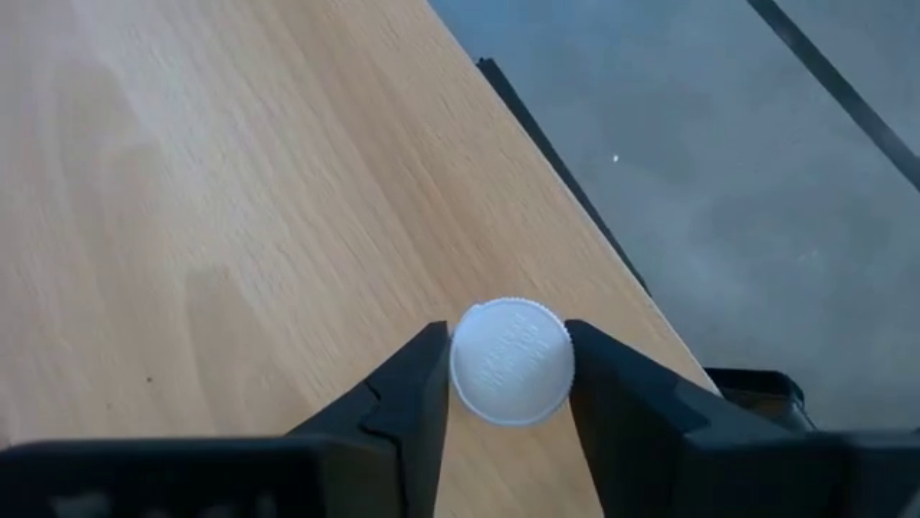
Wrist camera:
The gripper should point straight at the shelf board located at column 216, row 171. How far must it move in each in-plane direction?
Approximately 10.0 centimetres left and 2.7 centimetres up.
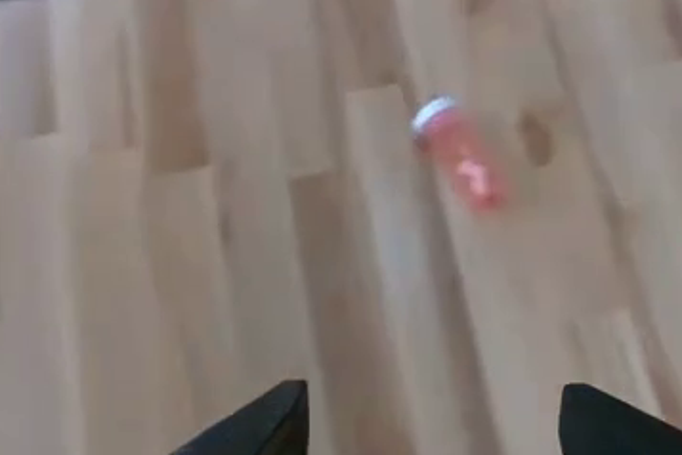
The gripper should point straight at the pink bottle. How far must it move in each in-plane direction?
Approximately 2.9 centimetres right and 1.6 centimetres up.
